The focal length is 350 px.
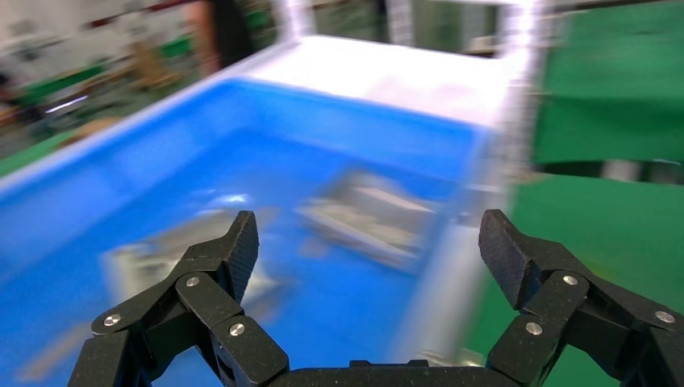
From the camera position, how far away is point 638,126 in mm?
1058

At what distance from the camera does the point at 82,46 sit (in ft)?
9.651

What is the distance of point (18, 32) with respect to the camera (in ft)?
8.858

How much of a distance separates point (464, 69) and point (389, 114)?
0.844 ft

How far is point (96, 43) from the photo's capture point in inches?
117.83

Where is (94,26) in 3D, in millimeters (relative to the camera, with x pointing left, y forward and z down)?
(2106, 2951, -1459)

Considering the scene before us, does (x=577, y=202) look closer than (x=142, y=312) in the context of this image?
No

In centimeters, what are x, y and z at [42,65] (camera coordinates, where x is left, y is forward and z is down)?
(244.1, 282.8, -107.5)

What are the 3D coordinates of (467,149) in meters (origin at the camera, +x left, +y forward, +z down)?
(-0.135, 0.379, -0.052)

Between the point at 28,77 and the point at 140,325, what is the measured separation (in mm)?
3795

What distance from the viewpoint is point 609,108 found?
106.4 cm

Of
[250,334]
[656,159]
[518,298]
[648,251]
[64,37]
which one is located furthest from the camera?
[64,37]

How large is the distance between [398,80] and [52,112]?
3117mm

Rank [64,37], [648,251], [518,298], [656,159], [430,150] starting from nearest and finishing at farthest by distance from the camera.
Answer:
[518,298] → [430,150] → [648,251] → [656,159] → [64,37]

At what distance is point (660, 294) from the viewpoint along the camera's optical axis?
52.0 centimetres

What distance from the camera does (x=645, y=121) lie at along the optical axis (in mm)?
1043

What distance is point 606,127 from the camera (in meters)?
1.100

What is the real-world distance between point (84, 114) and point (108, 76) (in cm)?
57.3

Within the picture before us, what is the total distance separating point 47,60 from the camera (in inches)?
111.73

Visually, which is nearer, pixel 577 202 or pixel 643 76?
pixel 577 202

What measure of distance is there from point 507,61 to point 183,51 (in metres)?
3.558

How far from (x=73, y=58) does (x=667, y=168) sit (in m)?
3.911

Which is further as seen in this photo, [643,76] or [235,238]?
[643,76]
